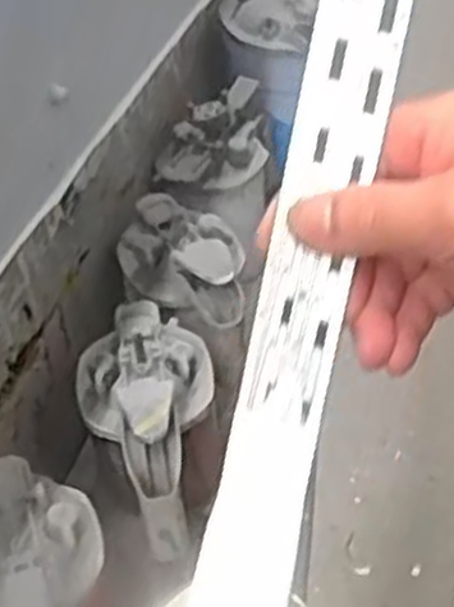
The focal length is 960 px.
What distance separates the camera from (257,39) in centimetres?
108.0

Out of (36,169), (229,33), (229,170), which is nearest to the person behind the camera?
(36,169)

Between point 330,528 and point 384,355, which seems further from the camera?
point 330,528

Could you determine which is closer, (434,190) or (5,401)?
(434,190)

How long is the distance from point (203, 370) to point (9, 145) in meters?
0.265

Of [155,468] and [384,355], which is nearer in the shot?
[384,355]

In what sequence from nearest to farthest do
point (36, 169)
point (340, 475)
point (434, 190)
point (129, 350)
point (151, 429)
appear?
1. point (434, 190)
2. point (36, 169)
3. point (151, 429)
4. point (129, 350)
5. point (340, 475)

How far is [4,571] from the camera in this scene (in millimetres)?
626

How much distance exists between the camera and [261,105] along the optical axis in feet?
3.541

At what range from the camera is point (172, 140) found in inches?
40.02

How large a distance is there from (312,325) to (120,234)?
60.4 cm

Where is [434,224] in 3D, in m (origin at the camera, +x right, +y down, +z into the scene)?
(0.068, -0.026, 0.310)

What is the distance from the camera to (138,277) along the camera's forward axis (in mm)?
886

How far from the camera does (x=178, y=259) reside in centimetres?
85.2

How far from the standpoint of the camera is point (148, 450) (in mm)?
712

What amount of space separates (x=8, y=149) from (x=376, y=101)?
0.328 metres

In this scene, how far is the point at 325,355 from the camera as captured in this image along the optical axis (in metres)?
0.349

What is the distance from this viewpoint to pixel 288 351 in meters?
0.352

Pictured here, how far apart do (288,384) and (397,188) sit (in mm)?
82

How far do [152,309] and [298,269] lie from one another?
487mm

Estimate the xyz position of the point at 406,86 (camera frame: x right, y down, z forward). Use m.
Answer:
(0.273, -0.329, 1.454)

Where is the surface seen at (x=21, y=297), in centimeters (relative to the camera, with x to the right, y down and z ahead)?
(-16.5, -0.4, 78.4)

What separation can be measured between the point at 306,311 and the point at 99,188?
0.577 metres
